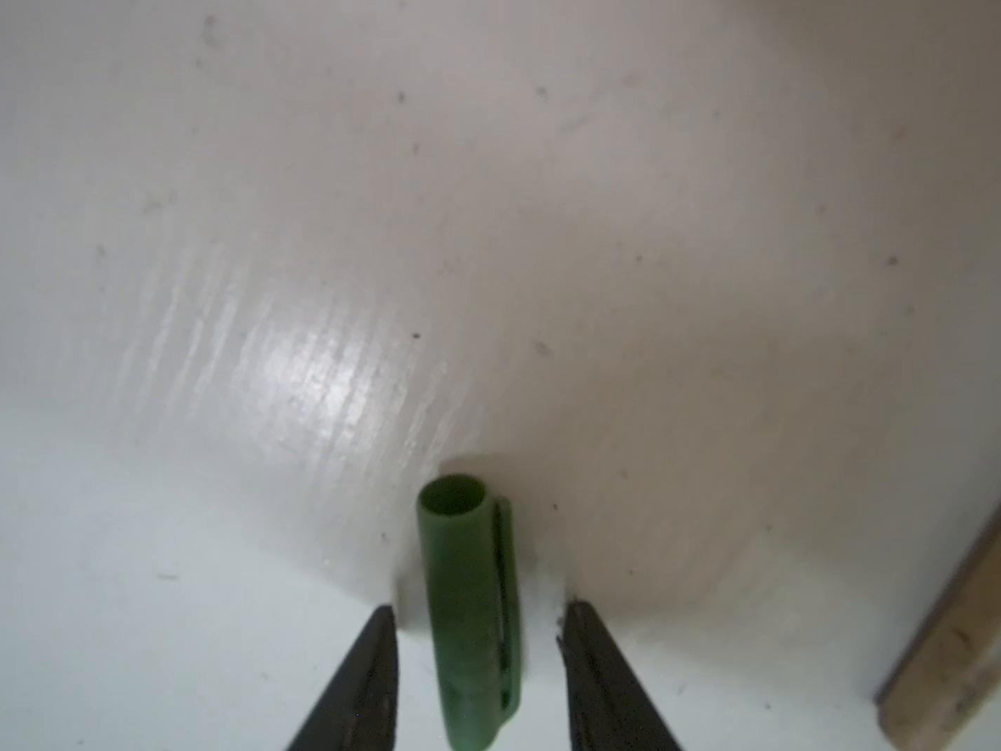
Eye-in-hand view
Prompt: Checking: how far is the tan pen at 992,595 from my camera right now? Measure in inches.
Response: 3.3in, roughly.

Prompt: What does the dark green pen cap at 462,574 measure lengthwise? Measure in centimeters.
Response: Roughly 5.4cm.

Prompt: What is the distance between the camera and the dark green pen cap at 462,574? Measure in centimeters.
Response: Somewhere near 8.0cm.

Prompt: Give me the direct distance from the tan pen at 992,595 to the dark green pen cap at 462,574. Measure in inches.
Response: Close to 3.7in.

